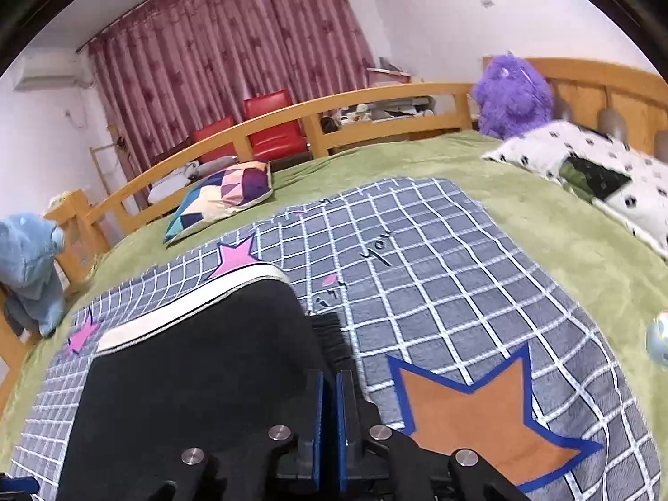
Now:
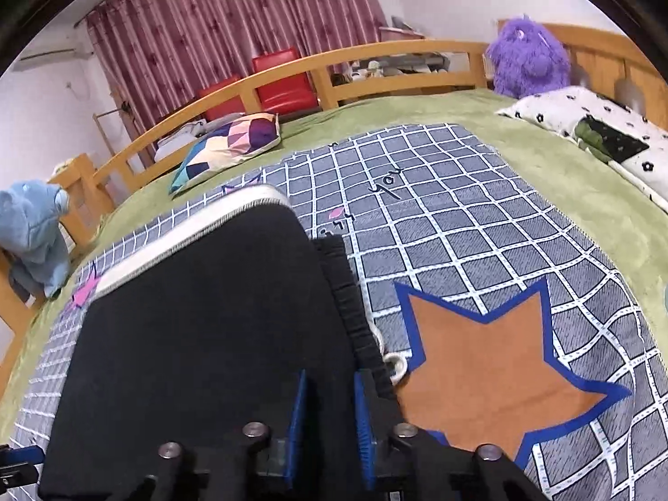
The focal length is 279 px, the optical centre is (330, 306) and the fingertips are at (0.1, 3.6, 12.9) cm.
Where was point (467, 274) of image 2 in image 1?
[454, 345]
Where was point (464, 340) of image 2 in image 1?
[450, 410]
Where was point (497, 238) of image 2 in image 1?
[483, 305]
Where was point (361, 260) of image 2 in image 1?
[355, 333]
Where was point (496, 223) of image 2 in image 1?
[483, 289]
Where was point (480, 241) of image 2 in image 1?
[466, 309]
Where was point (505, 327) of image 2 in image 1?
[489, 396]
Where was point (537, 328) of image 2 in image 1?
[518, 394]
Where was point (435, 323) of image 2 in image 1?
[424, 396]
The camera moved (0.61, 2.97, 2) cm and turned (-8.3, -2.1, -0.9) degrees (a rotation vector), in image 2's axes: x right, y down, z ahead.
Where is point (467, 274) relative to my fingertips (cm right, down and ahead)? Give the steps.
Match in image 1: (454, 345)
Lens distortion: too large to triangulate
Estimated depth ≈ 20.9 cm
Right of the camera ≈ 11.2 cm
Down from the camera ≈ -2.6 cm
From the fingertips = (right, down, depth) − fingertips = (11.2, -2.6, 20.9) − (0.1, 3.6, 12.9) = (11.1, -6.2, 8.0) cm
Would closing now pinch that exact spot? no
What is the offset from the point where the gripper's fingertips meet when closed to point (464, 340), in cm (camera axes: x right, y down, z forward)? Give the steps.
Match in image 1: (450, 410)
Lens distortion: too large to triangulate
Estimated depth ≈ 17.2 cm
Right of the camera ≈ 9.0 cm
Down from the camera ≈ 2.3 cm
From the fingertips = (right, down, depth) − fingertips = (9.0, 2.3, 17.2) − (0.1, 3.6, 12.9) = (8.9, -1.3, 4.3) cm
Would closing now pinch that exact spot? no
